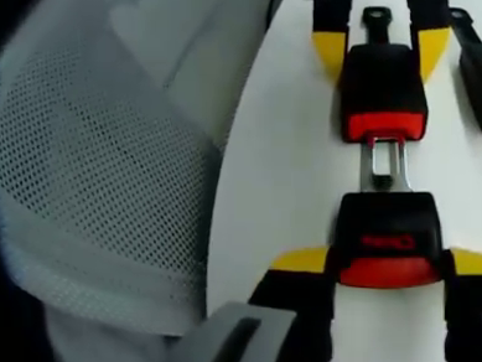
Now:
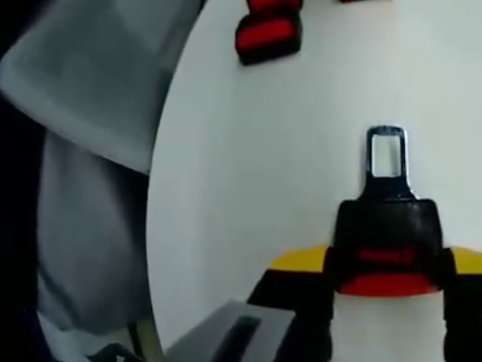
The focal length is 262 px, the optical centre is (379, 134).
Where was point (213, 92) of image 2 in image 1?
hidden
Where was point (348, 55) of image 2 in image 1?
out of view
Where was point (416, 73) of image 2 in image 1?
out of view
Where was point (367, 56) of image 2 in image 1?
out of view
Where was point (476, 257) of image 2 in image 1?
on the gripper
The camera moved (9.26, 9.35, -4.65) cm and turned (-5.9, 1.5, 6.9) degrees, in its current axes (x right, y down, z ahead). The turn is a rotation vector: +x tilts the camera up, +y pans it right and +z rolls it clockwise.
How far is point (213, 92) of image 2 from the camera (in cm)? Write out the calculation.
Same point in image 1: hidden, so can't triangulate
Depth ~ 17.8 cm
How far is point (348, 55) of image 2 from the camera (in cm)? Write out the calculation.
Same point in image 1: out of view, so can't triangulate
Depth ~ 18.8 cm
